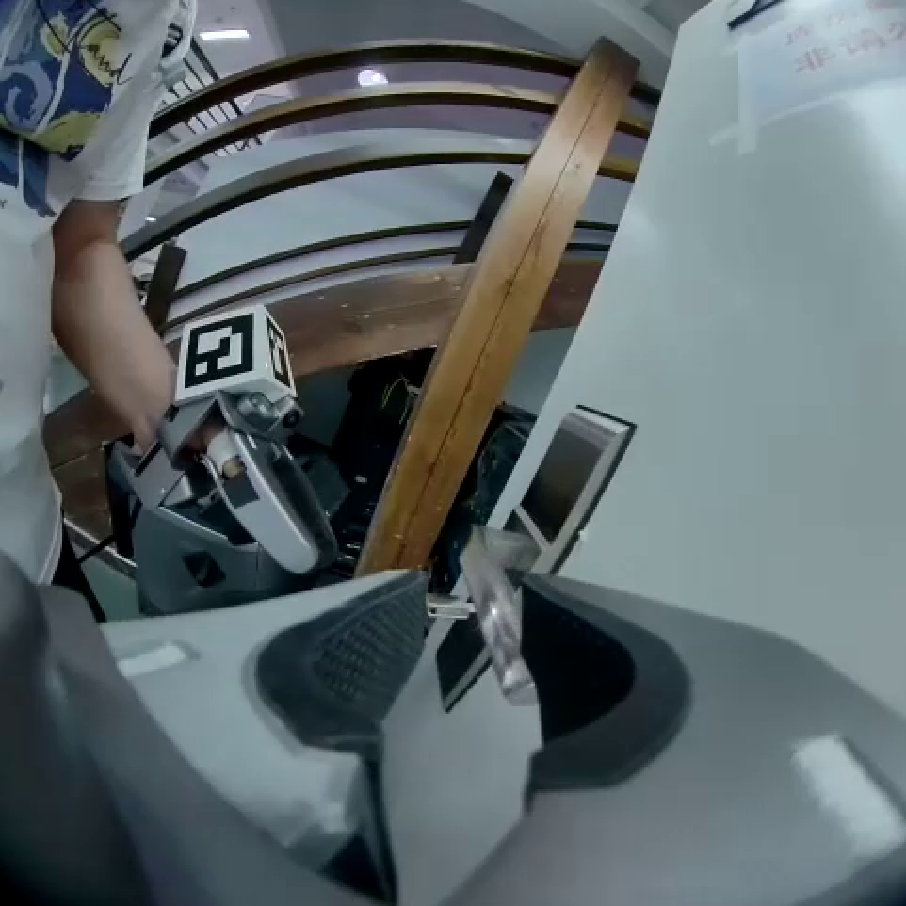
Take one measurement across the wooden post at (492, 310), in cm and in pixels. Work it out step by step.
Physical size ≈ 14.6 cm
Edges: (464, 298), (530, 327)
Size in pixels = √((530 − 464)² + (327 − 298)²) = 72 px
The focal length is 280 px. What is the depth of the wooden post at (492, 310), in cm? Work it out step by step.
Depth = focal length × physical size ÷ size in pixels = 280 × 14.6 ÷ 72 = 56.8 cm
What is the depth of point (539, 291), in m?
0.547
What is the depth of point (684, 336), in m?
0.147
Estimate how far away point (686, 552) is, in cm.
10.7
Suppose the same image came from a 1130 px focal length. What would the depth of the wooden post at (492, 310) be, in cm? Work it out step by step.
Depth = focal length × physical size ÷ size in pixels = 1130 × 14.6 ÷ 72 = 229.1 cm
